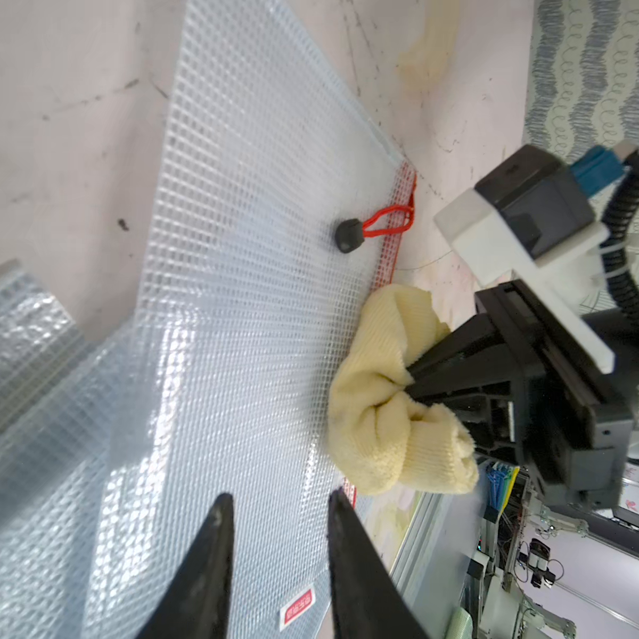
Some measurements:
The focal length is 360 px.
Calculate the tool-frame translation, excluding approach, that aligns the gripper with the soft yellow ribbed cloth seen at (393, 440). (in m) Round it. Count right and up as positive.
[0.05, -0.04]
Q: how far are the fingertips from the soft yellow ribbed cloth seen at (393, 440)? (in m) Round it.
0.09
